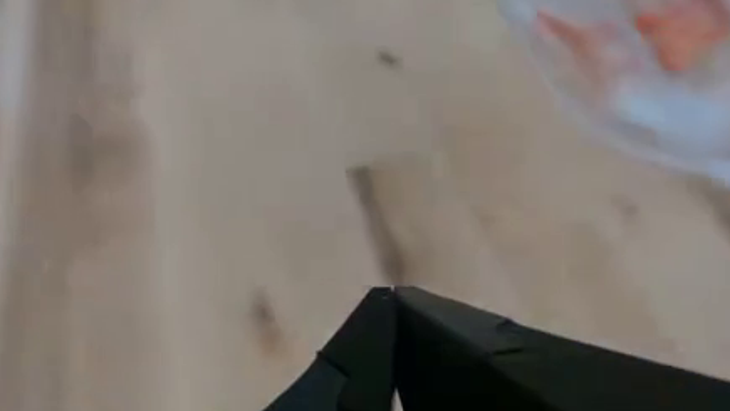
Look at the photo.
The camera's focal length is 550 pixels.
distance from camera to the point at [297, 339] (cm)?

~21.2 cm

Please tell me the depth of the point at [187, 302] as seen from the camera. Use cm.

~22.5 cm

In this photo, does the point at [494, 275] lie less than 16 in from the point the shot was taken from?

Yes

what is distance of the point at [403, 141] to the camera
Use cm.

~25.4 cm

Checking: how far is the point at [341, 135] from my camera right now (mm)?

~260 mm

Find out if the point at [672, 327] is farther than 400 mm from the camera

No

